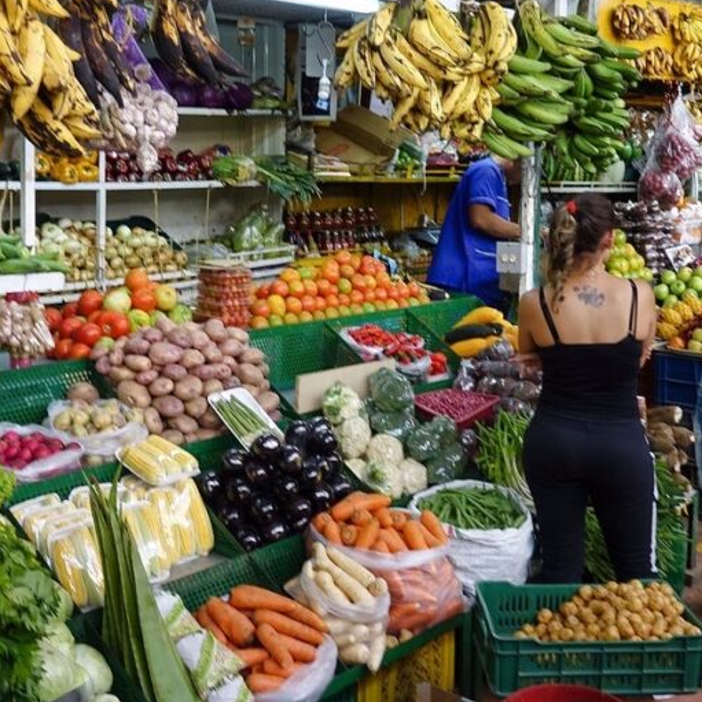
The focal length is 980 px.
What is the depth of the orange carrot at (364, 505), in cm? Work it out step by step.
Edge pixels: (329, 515), (389, 497)
Physical size ≈ 21.3 cm
Size in the image = √((389 − 329)² + (515 − 497)²) = 63 px
Depth = focal length × physical size / size in the image = 980 × 21.3 / 63 = 331.3 cm
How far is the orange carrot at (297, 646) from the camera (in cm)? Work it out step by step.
Edge pixels: (276, 633), (318, 647)
Physical size ≈ 12.4 cm
Size in the image = √((318 − 276)² + (647 − 633)²) = 44 px
Depth = focal length × physical size / size in the image = 980 × 12.4 / 44 = 276.2 cm
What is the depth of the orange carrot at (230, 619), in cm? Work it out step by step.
Edge pixels: (210, 600), (252, 642)
Physical size ≈ 17.6 cm
Size in the image = √((252 − 210)² + (642 − 600)²) = 59 px
Depth = focal length × physical size / size in the image = 980 × 17.6 / 59 = 292.3 cm
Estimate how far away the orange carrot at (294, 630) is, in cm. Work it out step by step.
Edge pixels: (254, 613), (324, 641)
Physical size ≈ 21.9 cm
Size in the image = √((324 − 254)² + (641 − 613)²) = 75 px
Depth = focal length × physical size / size in the image = 980 × 21.9 / 75 = 286.2 cm
